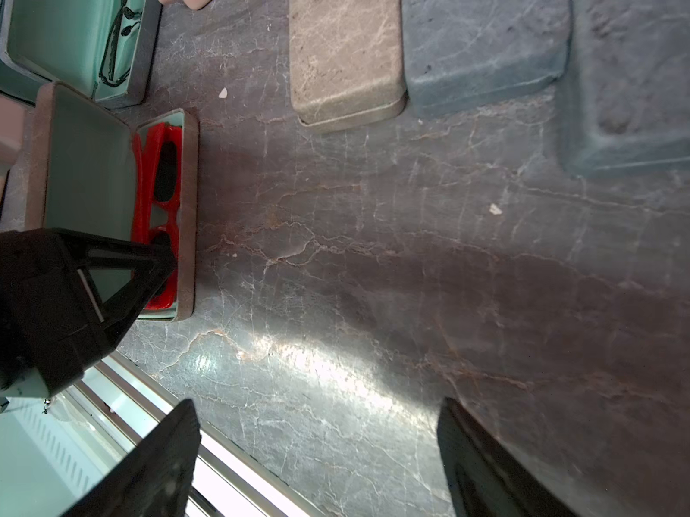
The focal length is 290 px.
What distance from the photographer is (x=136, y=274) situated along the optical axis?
185 mm

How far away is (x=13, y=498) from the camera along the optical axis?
11.03 inches

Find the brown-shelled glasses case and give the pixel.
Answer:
(86, 179)

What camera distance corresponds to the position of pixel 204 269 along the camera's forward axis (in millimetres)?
223

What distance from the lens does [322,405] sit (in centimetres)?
18.0

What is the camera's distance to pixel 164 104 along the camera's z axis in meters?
0.258

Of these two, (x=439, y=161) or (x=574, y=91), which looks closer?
(x=574, y=91)

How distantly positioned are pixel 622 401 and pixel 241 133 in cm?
26.3

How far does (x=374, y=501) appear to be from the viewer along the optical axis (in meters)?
0.165

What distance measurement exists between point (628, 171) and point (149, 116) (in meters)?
0.352

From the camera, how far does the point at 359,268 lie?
0.180 meters

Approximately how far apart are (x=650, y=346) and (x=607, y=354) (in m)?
0.014

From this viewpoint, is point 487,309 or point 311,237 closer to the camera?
point 487,309

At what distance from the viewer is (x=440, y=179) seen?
0.555 ft

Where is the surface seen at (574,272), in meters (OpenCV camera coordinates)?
(0.104, 0.006, 0.145)

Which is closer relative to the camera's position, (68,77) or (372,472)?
(372,472)

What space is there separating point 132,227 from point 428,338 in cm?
23.7

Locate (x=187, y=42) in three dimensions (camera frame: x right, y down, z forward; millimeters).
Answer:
(-147, -187, 253)
